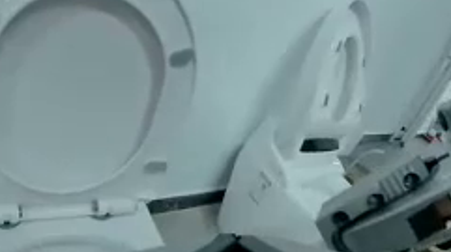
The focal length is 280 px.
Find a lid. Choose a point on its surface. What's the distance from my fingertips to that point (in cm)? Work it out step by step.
Where the fingertips would meet: pixel (248, 230), depth ≈ 11.0 cm
Lid: pixel (324, 98), depth ≈ 84.1 cm
Forward = object depth - fingertip depth = 84.1 - 11.0 = 73.1 cm
Right of the fingertips ≈ 28.6 cm
Down from the fingertips ≈ -6.3 cm
Total distance = √(forward² + right² + down²) = √(73.1² + 28.6² + (-6.3)²) = 78.7 cm
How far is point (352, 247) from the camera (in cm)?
18.7
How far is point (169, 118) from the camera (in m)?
0.455
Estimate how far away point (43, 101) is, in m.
0.338
